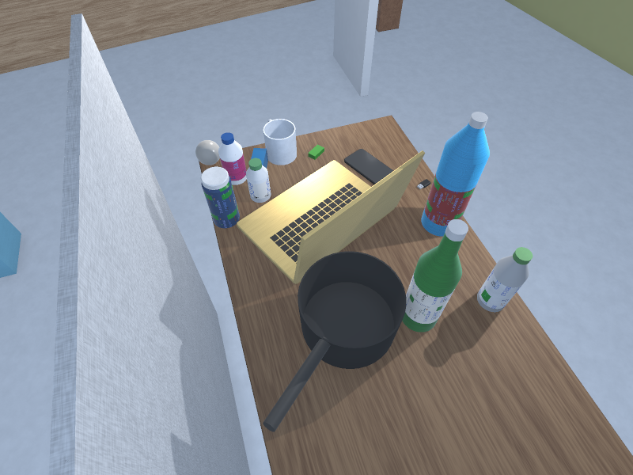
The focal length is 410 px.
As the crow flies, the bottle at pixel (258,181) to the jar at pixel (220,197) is 0.118 m.
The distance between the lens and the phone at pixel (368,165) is 1.108 m.
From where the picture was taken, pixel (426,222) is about 0.973 m away.
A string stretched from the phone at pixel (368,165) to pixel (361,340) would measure 0.496 m.
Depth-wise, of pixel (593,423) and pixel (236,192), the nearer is pixel (593,423).
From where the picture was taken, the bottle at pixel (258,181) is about 0.981 m away.
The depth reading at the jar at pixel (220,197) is 0.899 m.
